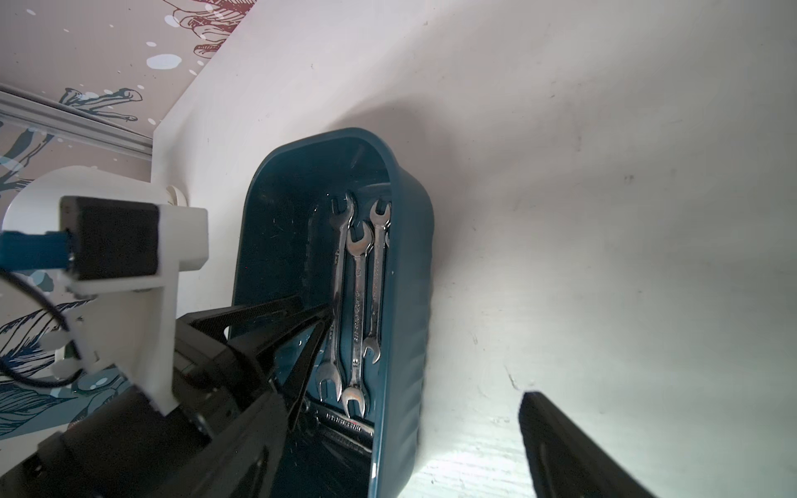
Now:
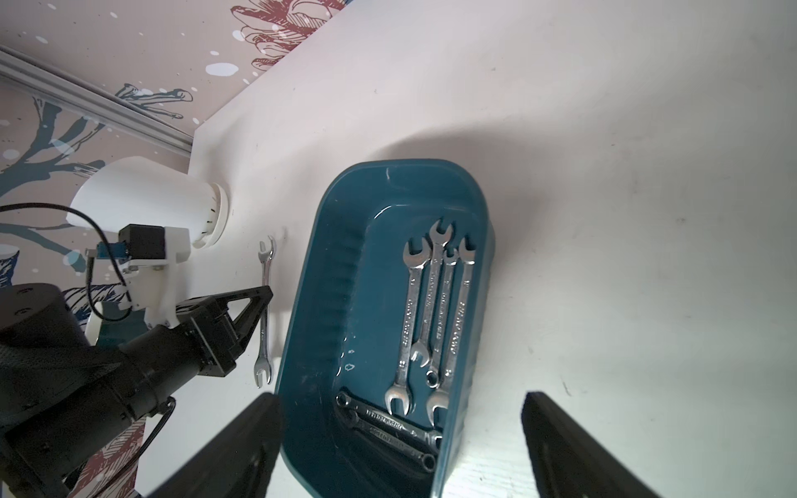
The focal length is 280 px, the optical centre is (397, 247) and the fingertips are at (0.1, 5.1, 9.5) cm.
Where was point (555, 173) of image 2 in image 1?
[493, 138]
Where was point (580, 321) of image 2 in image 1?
[523, 304]
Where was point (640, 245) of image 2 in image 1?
[583, 212]
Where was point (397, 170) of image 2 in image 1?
[318, 150]
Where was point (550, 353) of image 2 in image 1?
[495, 343]
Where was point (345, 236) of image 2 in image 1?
[285, 230]
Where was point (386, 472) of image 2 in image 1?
[346, 478]
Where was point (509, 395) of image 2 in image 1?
[455, 390]
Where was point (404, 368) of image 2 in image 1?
[357, 367]
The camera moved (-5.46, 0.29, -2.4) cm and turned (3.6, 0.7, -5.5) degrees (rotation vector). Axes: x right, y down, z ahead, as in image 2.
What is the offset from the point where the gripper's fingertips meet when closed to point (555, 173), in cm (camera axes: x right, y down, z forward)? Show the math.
Same point in image 1: (493, 138)
Lens distortion: small
Without the rotation = (493, 138) rotated by (-3.6, -0.7, 5.5) degrees = (496, 167)
Disparity in x = 496 - 555 = -59 px
Pixels from centre = 496 - 397 = 99 px
Depth = (focal length * move right - pixels from centre * move ahead) / disparity = (280 * (-5.46) - 99 * (-2.4)) / (-59) = (-1528.8 - (-237.6)) / (-59) = -1291.2 / (-59) = 21.9 cm
Right of the camera: about 12.4 cm
Down from the camera: about -5.4 cm
Offset = (right, down, depth) - fingertips = (12.4, -5.4, 21.9) - (0.1, 5.1, 9.5) = (12.3, -10.5, 12.4) cm
Is that point where the fingertips would close? no
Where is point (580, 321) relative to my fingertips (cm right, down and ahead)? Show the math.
Same point in image 1: (523, 304)
Lens distortion: small
Without the rotation = (523, 304) rotated by (-3.6, -0.7, 5.5) degrees = (514, 334)
Disparity in x = 514 - 580 = -66 px
Pixels from centre = 514 - 397 = 117 px
Depth = (focal length * move right - pixels from centre * move ahead) / disparity = (280 * (-5.46) - 117 * (-2.4)) / (-66) = (-1528.8 - (-280.8)) / (-66) = -1248 / (-66) = 18.9 cm
Right of the camera: about 12.4 cm
Down from the camera: about 4.6 cm
Offset = (right, down, depth) - fingertips = (12.4, 4.6, 18.9) - (0.1, 5.1, 9.5) = (12.3, -0.5, 9.4) cm
Is that point where the fingertips would close? no
